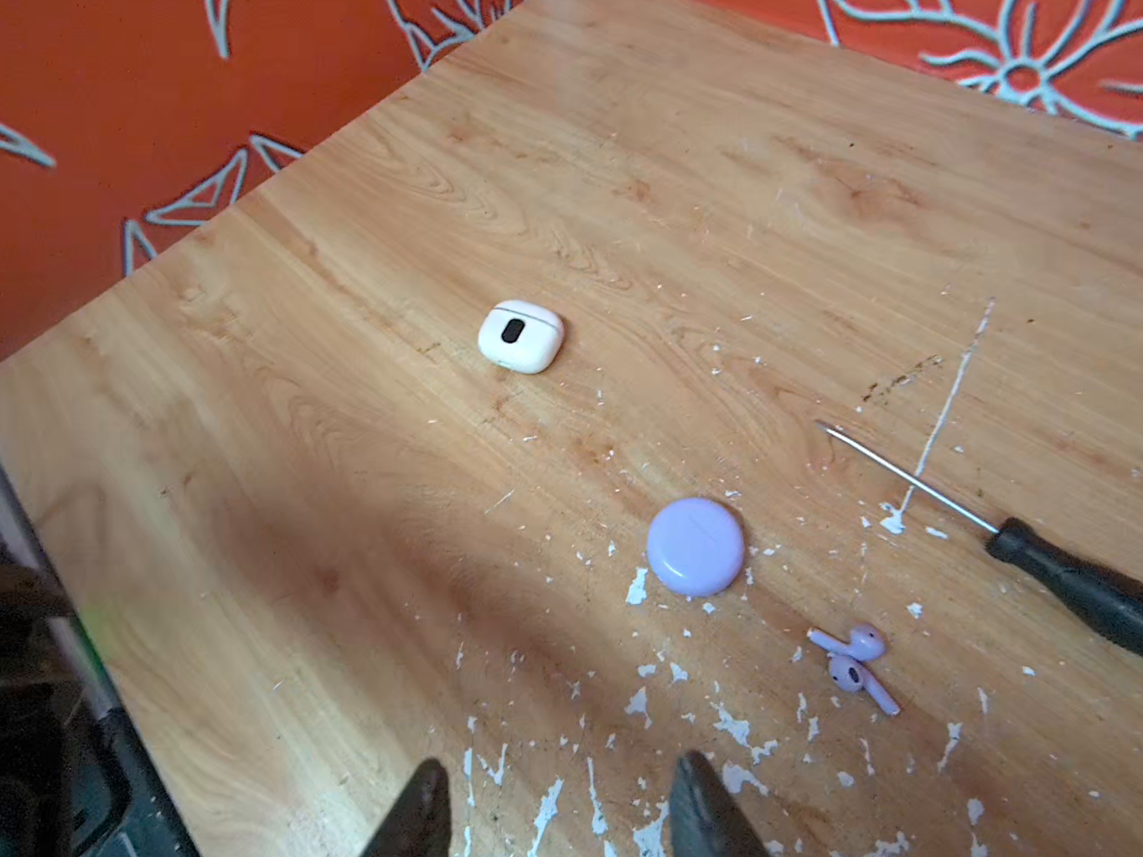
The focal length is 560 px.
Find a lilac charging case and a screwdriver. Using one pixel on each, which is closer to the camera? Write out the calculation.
Lilac charging case: at (695, 534), depth ≈ 29.1 cm
Screwdriver: at (1126, 611), depth ≈ 24.8 cm
Compare the depths: 24.8 < 29.1
Closer: screwdriver
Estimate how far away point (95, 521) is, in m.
0.363
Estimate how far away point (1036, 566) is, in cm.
26.9
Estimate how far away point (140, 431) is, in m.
0.395
